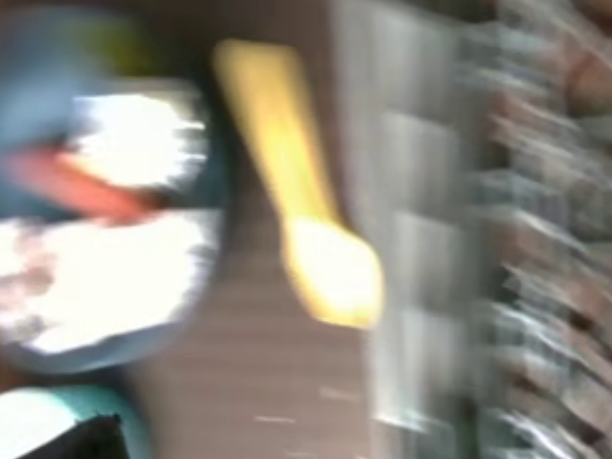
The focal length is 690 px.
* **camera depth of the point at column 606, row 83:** 0.282 meters
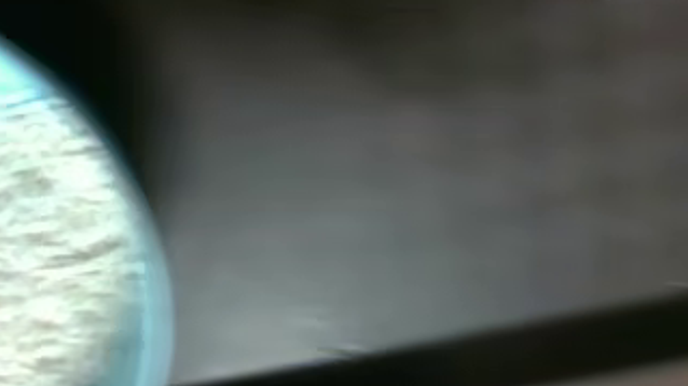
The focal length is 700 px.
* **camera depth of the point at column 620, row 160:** 0.178 meters
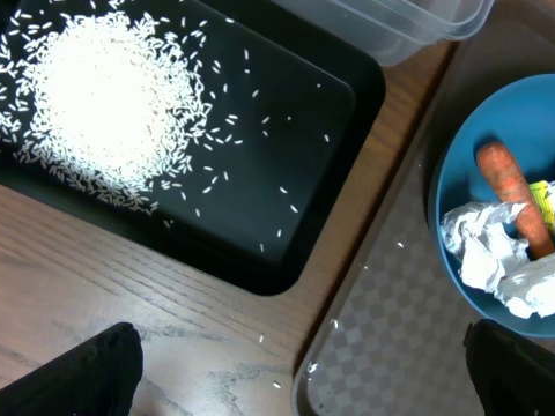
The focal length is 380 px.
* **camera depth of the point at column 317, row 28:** 0.271 meters
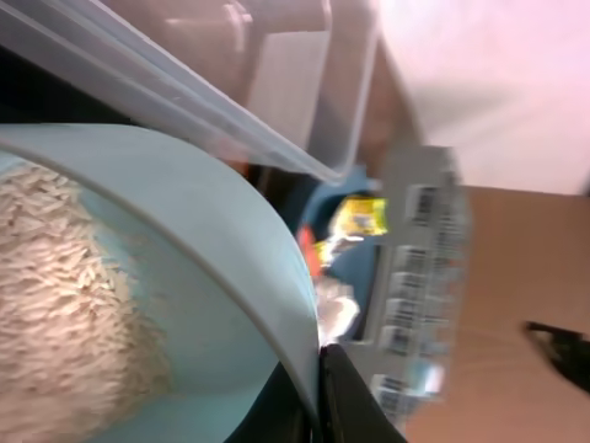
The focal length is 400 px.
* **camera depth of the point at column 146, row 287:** 0.133 meters
